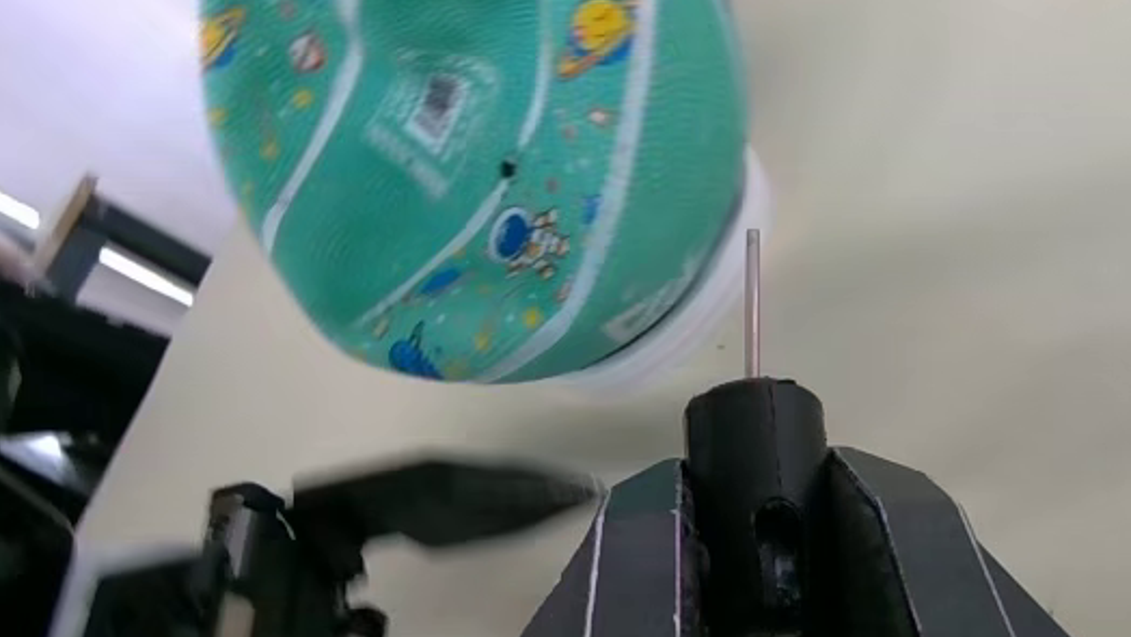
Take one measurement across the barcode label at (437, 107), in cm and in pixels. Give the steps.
Real size ≈ 2.0 cm
Endpoints: (421, 143), (451, 78)
Size in the image = √((451 − 421)² + (143 − 78)²) = 72 px
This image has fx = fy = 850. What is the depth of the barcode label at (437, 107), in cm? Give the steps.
Depth = focal length × real size ÷ size in the image = 850 × 2.0 ÷ 72 = 23.6 cm
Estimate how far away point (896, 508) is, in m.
0.08
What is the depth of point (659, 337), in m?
0.27
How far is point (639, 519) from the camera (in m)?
0.08
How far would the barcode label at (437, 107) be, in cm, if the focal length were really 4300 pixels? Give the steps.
Depth = focal length × real size ÷ size in the image = 4300 × 2.0 ÷ 72 = 119.4 cm
